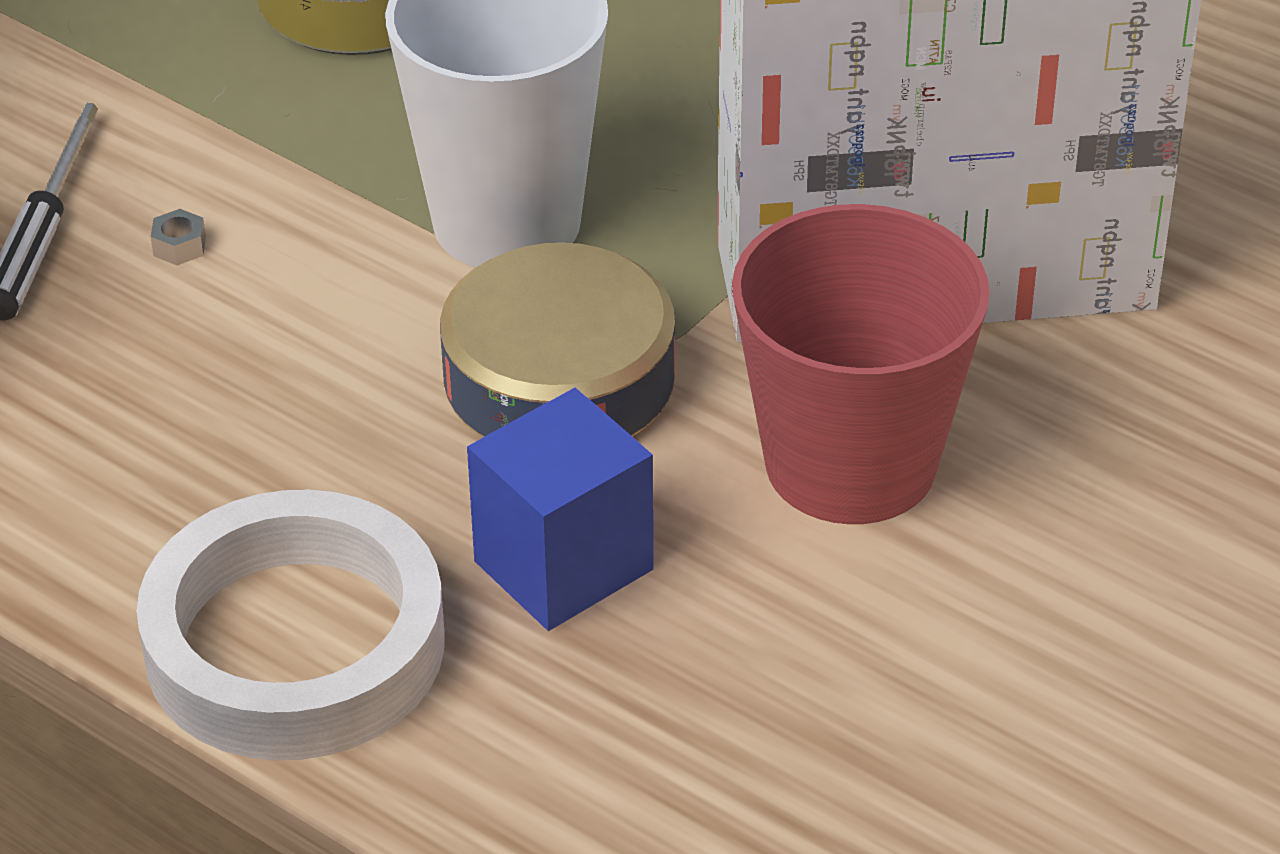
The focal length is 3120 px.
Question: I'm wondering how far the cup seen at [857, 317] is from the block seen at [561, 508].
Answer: 15.1 cm

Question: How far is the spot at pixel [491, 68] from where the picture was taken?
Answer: 120.3 cm

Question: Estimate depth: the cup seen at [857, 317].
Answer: 111.5 cm

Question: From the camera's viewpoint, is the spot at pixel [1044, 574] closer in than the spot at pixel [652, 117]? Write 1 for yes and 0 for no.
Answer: 1

